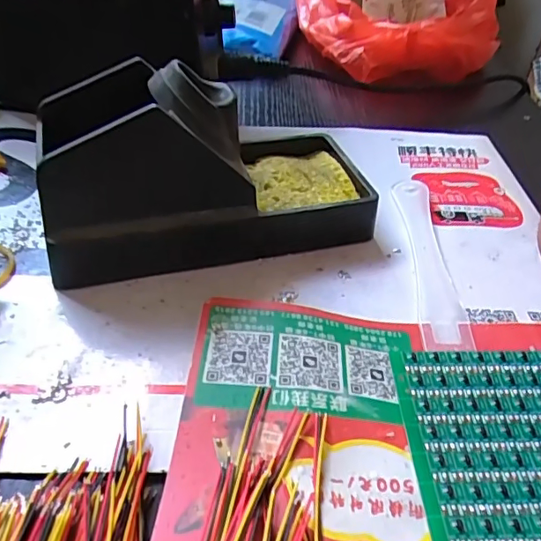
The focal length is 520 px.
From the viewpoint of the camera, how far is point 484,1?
0.440 m

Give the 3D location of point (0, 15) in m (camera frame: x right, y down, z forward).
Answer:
(-0.161, -0.152, 0.310)

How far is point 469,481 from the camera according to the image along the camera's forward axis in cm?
16.4

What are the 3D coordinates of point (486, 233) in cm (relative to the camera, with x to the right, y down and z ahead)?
(11.3, -2.0, 27.2)

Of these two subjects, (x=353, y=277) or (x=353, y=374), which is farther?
(x=353, y=277)

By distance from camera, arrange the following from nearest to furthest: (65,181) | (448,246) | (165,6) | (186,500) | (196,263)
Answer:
(186,500)
(65,181)
(196,263)
(448,246)
(165,6)

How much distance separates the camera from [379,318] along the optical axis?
219 mm

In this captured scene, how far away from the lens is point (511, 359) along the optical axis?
19.6cm

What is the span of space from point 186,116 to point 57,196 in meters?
0.059

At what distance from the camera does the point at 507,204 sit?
28.9 cm

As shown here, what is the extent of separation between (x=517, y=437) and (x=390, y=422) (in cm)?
4.2

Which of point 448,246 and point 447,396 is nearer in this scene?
point 447,396

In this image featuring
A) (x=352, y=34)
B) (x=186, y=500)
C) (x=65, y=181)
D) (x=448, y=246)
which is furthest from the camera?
(x=352, y=34)

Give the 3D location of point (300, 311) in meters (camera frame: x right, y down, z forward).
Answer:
(0.012, 0.017, 0.211)

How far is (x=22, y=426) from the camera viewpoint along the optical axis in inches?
6.88

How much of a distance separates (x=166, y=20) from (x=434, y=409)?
10.41 inches

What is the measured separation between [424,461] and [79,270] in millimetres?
154

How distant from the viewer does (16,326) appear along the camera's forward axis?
207 millimetres

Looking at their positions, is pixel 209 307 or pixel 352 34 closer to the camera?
pixel 209 307

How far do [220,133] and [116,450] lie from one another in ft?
0.423

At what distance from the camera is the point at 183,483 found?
160 mm

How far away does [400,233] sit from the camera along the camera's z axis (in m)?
0.265

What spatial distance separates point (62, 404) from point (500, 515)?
0.146 metres
